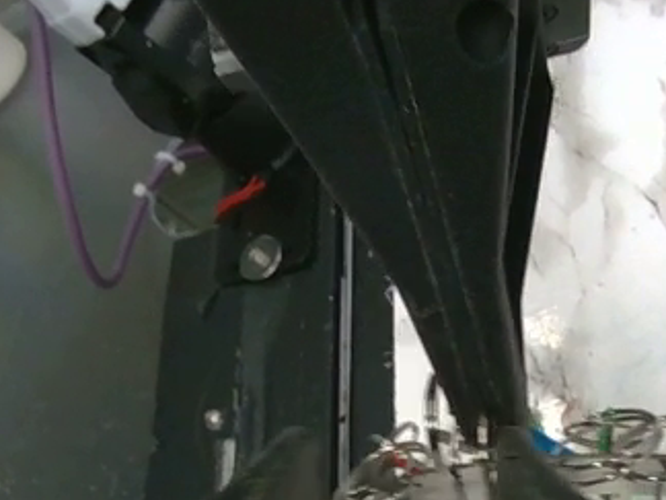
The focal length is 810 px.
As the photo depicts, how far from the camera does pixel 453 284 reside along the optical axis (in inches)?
5.26

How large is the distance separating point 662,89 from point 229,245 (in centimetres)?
27.4

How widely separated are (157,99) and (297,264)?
0.384ft

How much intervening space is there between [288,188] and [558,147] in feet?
0.56

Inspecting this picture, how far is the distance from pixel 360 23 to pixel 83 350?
48.6 cm

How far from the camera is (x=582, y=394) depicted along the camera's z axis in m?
0.36

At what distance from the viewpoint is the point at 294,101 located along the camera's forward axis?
0.12 meters

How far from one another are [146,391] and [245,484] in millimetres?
412

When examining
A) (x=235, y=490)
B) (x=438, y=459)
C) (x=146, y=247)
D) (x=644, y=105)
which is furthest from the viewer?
(x=146, y=247)

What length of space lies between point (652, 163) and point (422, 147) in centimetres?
31.0

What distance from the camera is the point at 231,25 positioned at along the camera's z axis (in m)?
0.11

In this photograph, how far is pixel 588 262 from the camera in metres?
0.39

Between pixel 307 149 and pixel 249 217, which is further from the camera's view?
pixel 249 217

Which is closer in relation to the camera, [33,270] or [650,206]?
[650,206]

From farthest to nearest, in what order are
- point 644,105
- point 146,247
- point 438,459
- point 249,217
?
point 146,247
point 249,217
point 644,105
point 438,459

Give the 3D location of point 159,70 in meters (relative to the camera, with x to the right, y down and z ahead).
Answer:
(-0.087, -0.089, 0.435)

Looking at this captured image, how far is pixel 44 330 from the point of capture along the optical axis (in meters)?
0.59

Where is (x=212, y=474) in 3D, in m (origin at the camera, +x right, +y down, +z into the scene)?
(-0.067, 0.125, 0.450)

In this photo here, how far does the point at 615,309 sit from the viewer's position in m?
0.37

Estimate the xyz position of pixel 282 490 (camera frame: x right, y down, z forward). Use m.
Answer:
(-0.007, 0.034, 0.111)

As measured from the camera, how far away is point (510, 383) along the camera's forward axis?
144 mm

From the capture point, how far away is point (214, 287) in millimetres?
518

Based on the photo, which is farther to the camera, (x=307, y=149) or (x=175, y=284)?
(x=175, y=284)
